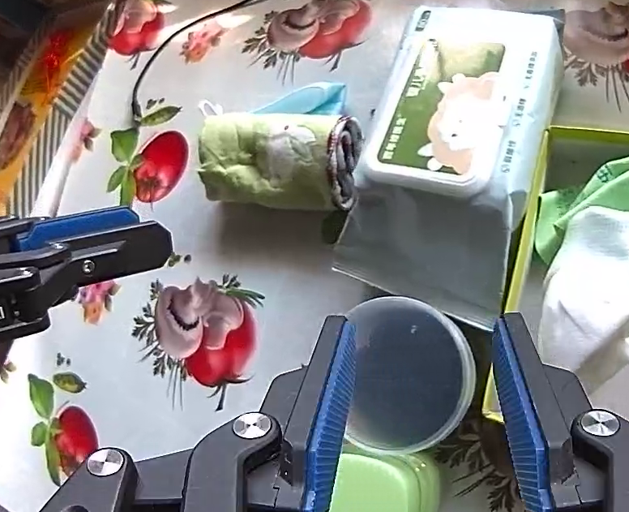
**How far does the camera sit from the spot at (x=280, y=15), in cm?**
Approximately 41.0cm.

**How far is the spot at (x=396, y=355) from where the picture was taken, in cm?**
Approximately 21.4cm.

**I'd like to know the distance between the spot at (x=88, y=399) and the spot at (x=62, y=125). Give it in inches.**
Approximately 12.7in.

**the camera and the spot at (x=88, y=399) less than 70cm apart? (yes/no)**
Yes.

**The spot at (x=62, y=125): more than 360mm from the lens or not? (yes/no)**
Yes.

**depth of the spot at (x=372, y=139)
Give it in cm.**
Approximately 24.3cm.

